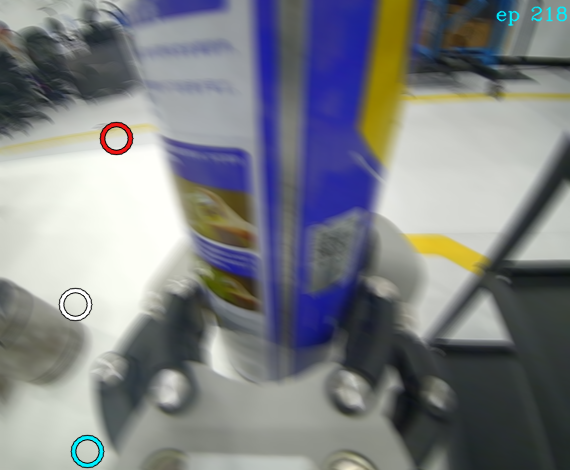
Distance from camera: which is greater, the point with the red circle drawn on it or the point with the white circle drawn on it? The point with the red circle drawn on it.
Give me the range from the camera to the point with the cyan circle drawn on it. 13.0 centimetres.
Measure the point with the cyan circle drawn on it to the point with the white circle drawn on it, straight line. 11.9 centimetres.
